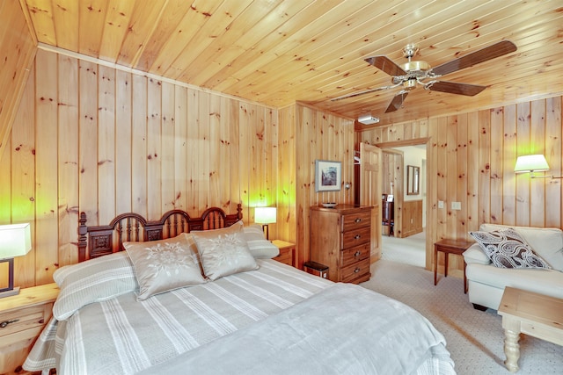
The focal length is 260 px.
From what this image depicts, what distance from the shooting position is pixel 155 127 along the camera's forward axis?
2.62 metres

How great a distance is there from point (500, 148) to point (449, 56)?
212cm

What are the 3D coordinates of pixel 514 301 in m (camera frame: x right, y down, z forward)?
(1.93, 0.95, 2.12)

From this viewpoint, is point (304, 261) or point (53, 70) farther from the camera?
point (304, 261)

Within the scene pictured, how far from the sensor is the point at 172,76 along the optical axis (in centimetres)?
263

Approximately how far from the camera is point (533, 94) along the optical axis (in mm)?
3119

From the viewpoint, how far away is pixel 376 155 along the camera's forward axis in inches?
190

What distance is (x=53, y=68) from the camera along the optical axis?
2109 mm

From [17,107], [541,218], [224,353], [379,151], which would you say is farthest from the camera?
[379,151]

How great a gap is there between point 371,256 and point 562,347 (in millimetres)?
2528

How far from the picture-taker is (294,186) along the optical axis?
3.39 m

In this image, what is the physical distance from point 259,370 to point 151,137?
2.35m

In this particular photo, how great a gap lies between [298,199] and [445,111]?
261 centimetres

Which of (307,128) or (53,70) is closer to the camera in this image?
(53,70)

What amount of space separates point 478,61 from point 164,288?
2.58 metres

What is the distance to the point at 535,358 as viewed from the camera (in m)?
2.05

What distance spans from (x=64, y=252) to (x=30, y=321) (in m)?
0.56

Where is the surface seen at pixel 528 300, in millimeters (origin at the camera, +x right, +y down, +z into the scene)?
(2057, 946, 2135)

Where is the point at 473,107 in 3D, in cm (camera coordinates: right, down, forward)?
(274, -114, 365)

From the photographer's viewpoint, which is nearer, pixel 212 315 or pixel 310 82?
pixel 212 315

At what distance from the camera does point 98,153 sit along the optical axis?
2.32 metres

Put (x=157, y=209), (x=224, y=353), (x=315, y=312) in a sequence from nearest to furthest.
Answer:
(x=224, y=353)
(x=315, y=312)
(x=157, y=209)

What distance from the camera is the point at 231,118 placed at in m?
3.18
